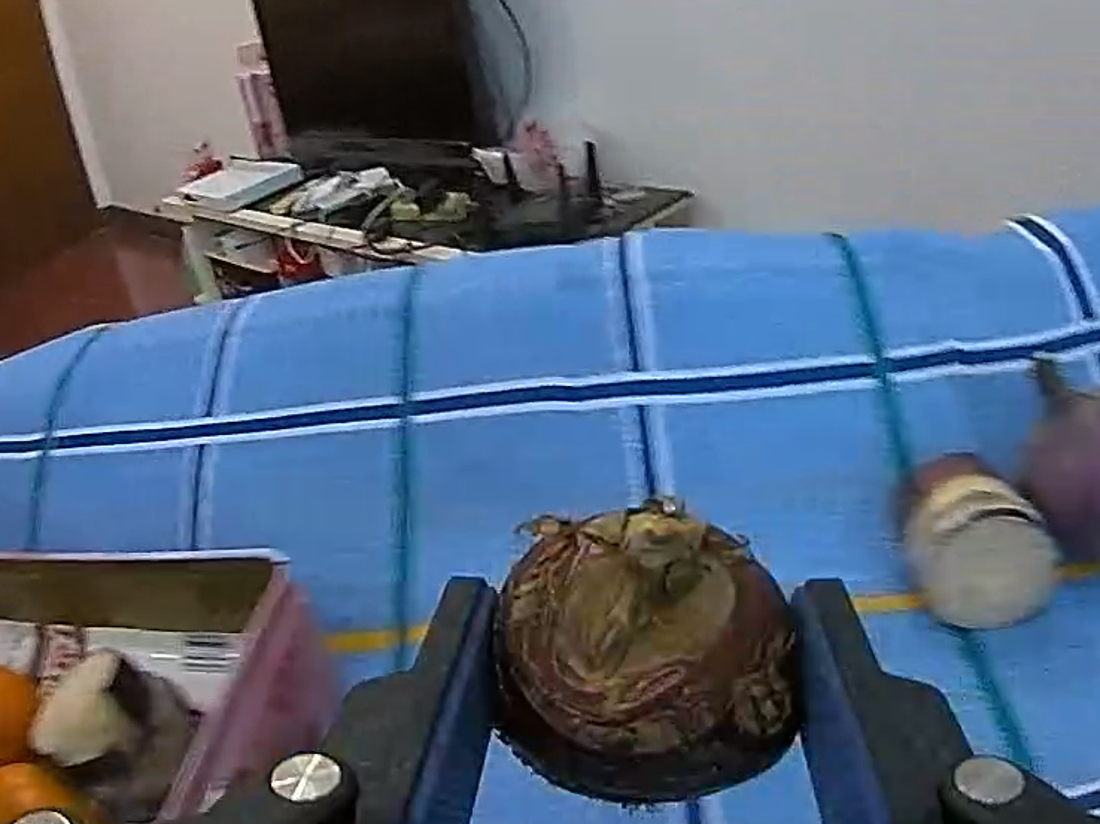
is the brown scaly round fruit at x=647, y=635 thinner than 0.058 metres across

Yep.

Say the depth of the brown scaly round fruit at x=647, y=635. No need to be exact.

0.10 metres.

